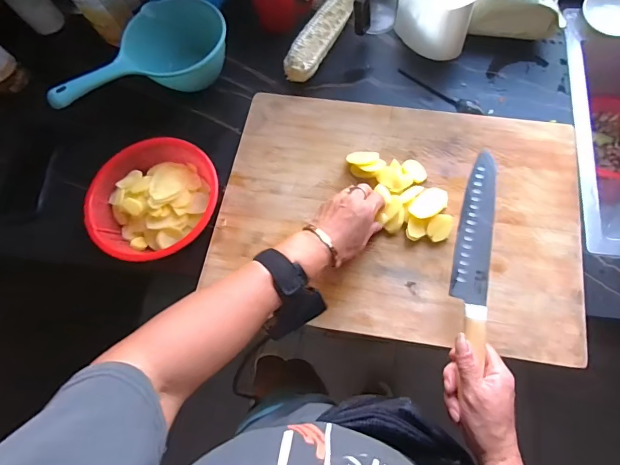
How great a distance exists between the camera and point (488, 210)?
0.48 meters

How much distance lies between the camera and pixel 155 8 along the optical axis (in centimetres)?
65.1

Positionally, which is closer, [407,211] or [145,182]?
[407,211]

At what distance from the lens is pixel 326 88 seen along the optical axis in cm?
67.5

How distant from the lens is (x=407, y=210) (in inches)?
21.33

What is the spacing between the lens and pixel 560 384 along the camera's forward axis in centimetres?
196.7

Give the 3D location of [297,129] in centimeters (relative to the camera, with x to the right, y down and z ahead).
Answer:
(-1.6, -16.1, 62.1)

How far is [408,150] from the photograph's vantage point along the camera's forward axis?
1.926ft

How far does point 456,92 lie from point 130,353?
1.842 ft

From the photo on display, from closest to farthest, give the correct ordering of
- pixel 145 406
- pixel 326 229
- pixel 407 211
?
pixel 145 406
pixel 326 229
pixel 407 211

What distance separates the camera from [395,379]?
1216 mm

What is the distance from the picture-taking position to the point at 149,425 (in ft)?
1.01

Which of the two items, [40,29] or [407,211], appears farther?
[40,29]

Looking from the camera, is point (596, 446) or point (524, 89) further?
point (596, 446)

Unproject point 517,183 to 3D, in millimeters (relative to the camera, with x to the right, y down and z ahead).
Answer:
(298, -70, 545)

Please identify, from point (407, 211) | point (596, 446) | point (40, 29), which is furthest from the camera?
point (596, 446)

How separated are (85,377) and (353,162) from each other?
15.71 inches

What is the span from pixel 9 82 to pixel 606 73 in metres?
1.21

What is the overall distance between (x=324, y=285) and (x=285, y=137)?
233 millimetres

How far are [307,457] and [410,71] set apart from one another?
1.879 feet

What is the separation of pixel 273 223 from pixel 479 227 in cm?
27.8

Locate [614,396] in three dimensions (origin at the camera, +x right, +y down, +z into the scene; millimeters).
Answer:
(1369, 729, 1747)

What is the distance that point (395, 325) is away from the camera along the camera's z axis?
51.7cm
